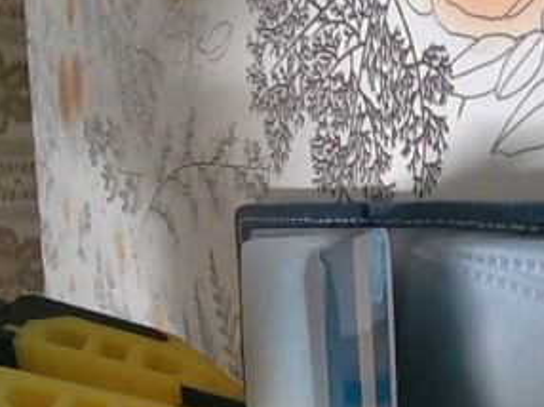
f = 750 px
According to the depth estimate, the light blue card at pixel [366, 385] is 113 mm from the camera.
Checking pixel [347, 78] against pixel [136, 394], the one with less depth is pixel [347, 78].
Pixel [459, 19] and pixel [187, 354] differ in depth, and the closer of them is pixel [459, 19].
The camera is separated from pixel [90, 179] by 377 mm.
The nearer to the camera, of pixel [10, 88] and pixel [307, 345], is pixel [307, 345].
